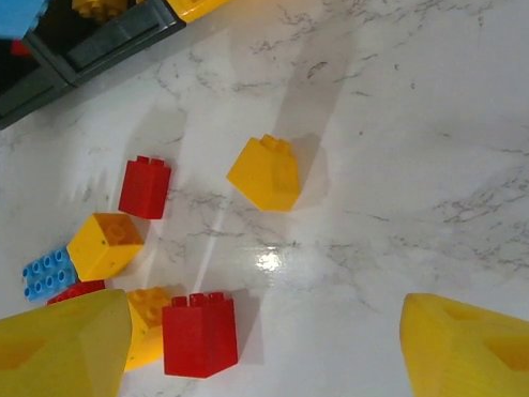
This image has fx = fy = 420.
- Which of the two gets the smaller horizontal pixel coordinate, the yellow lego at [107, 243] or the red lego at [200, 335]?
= the yellow lego
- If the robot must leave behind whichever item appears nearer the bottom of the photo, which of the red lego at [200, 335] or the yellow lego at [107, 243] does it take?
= the yellow lego
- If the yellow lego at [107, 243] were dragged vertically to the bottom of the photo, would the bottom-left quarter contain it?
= yes
